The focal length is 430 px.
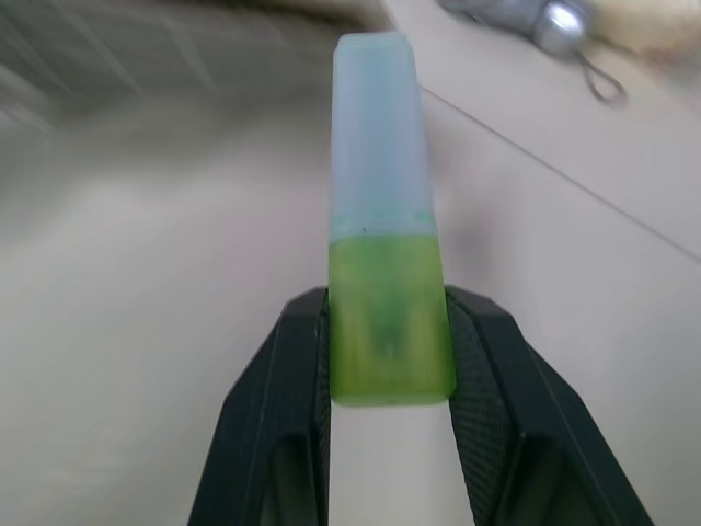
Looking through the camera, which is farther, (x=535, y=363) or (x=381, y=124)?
(x=381, y=124)

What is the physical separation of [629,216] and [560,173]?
0.042 m

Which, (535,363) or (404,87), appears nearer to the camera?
(535,363)

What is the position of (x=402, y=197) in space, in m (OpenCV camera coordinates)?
(0.013, -0.014, 0.098)

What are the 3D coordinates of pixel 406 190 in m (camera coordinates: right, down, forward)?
(0.014, -0.016, 0.099)

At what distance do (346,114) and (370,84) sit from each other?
1.2cm

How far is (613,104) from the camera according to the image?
0.909ft

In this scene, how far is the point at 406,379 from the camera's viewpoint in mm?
79

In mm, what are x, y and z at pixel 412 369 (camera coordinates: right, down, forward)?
(12, 20, 80)

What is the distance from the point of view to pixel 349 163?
0.342 feet

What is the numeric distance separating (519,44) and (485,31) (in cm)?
2.6

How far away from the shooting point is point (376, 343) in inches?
3.24

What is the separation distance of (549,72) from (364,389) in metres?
0.292

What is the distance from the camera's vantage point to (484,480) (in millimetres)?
66

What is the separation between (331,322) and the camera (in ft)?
0.288

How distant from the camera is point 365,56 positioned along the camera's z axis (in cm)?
12.2

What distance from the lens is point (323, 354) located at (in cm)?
7.6

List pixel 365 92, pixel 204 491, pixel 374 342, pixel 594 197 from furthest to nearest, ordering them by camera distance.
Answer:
pixel 594 197 > pixel 365 92 > pixel 374 342 > pixel 204 491

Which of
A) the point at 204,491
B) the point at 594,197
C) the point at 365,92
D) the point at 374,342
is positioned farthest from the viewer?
the point at 594,197

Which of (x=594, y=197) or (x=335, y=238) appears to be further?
(x=594, y=197)

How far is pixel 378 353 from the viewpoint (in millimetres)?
82

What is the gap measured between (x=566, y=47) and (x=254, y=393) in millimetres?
327
